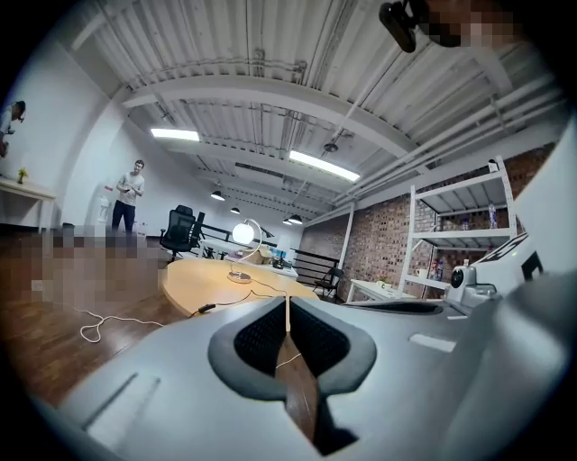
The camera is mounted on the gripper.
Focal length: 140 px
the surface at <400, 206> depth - 2.0 metres
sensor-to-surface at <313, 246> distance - 5.4 metres
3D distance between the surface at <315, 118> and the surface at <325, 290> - 3.7 metres
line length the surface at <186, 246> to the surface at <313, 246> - 4.4 metres
